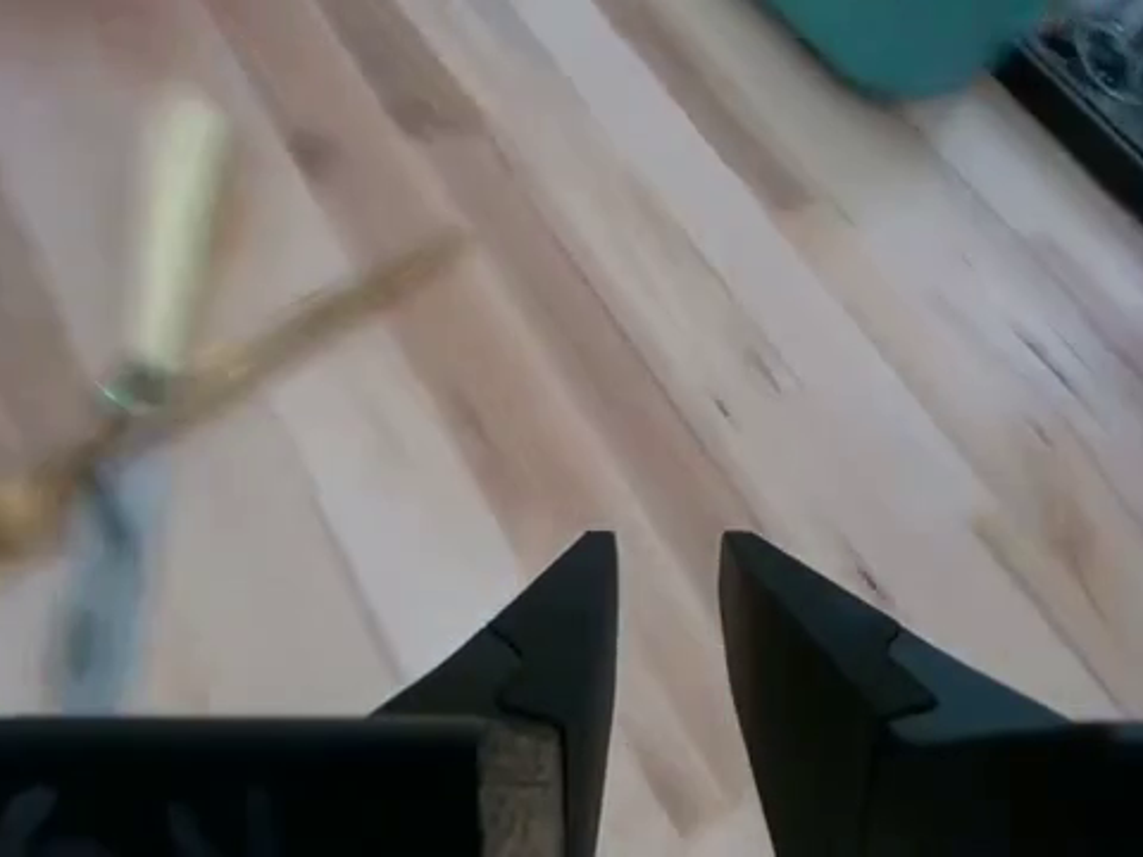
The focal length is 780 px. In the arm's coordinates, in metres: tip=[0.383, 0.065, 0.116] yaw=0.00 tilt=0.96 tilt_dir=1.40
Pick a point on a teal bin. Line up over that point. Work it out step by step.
Teal bin: at (910, 48)
Spot straight below the gripper: (537, 731)
Error right in the picture ~ 0.159 m
Error up in the picture ~ 0.316 m
Picture right, in the arm's axes = (cos(yaw), sin(yaw)) = (cos(0.00), sin(0.00)) = (1.000, 0.000)
Picture up, in the arm's axes = (-sin(yaw), cos(yaw)) = (0.000, 1.000)
Move = error right * picture right + error up * picture up = 0.159 * (1.000, 0.000) + 0.316 * (0.000, 1.000) = (0.159, 0.316) m
New position = tip + move = (0.383, 0.065) + (0.159, 0.316) = (0.542, 0.381) m
Distance to move = sqrt(0.159**2 + 0.316**2) = 0.354 m
Already lined up (within 0.02 m)? 0.354 >= 0.02, so no
